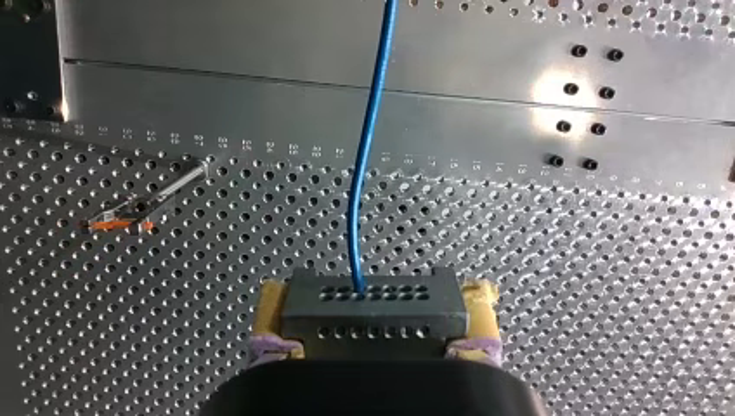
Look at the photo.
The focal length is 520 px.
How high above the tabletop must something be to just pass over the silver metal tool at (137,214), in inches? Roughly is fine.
about 6 in
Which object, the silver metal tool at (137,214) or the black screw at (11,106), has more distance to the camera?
the black screw
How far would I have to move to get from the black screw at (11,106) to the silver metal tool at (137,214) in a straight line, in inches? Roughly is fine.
about 8 in
